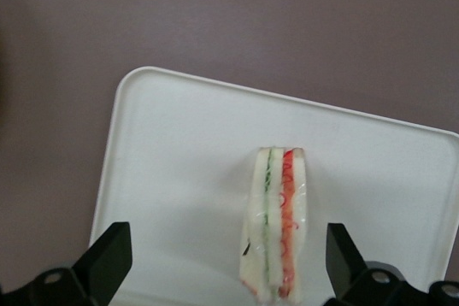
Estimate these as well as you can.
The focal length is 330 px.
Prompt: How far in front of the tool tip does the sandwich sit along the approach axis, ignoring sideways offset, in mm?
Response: 115 millimeters

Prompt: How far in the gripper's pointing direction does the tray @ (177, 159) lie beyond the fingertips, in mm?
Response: 191 millimeters

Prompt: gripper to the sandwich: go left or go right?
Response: right

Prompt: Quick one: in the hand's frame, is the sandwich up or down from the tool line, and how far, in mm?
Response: 73 millimeters down

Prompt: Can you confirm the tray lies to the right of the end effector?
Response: no

